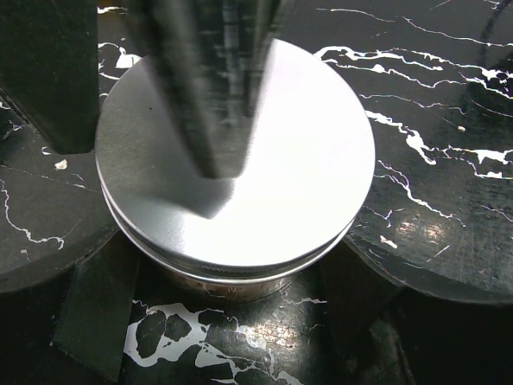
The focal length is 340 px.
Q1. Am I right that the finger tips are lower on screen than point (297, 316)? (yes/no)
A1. No.

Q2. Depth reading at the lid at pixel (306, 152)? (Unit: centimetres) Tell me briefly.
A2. About 9.7 cm from the camera.

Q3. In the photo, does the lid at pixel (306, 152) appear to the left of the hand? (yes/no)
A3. No

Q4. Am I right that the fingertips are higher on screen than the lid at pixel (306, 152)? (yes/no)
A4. No.

